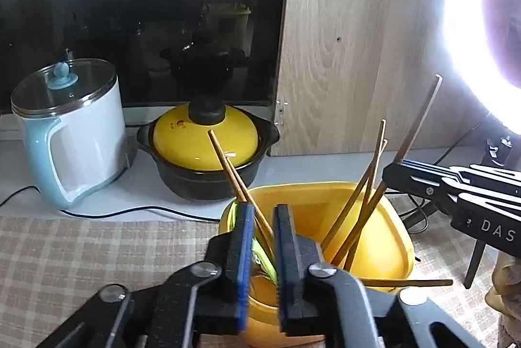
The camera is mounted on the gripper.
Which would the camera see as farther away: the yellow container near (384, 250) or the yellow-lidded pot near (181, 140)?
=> The yellow-lidded pot
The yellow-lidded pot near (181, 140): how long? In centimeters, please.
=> 14.3 cm
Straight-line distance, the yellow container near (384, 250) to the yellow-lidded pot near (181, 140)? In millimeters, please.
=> 264 mm
